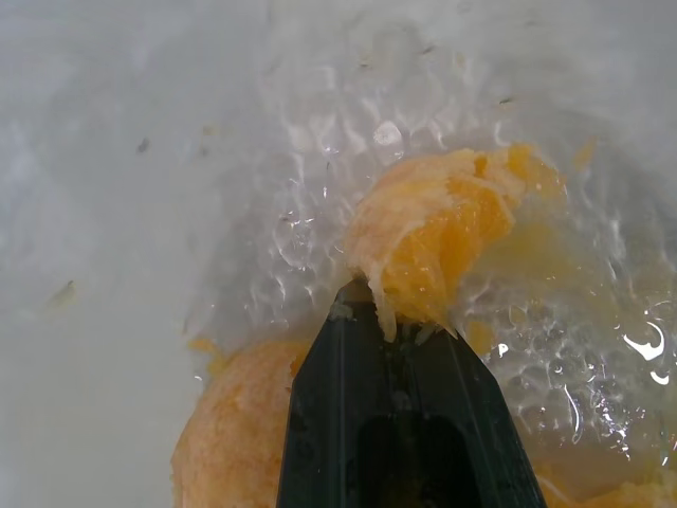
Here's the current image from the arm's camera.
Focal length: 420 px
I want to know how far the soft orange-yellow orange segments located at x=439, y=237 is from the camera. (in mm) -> 74
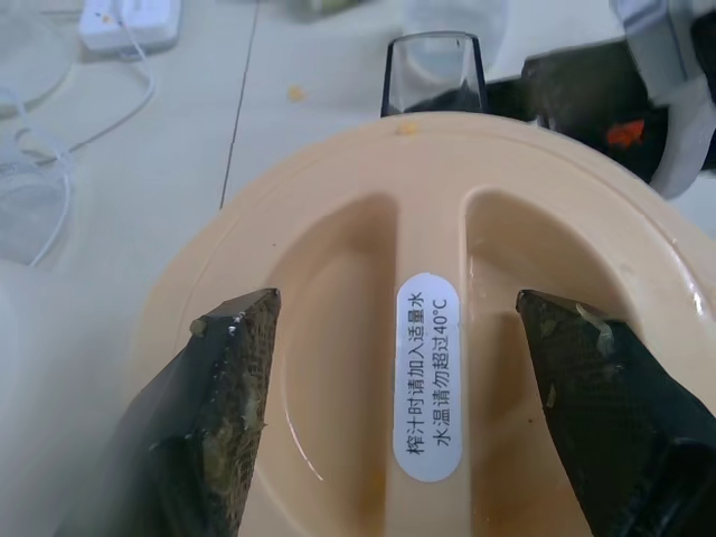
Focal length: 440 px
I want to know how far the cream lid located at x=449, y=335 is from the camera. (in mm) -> 90
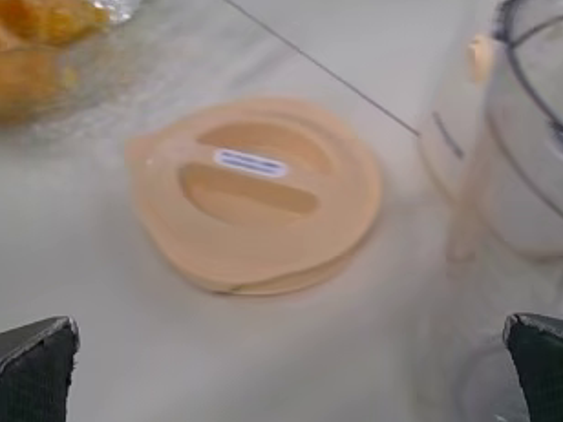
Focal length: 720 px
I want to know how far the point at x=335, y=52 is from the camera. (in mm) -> 508
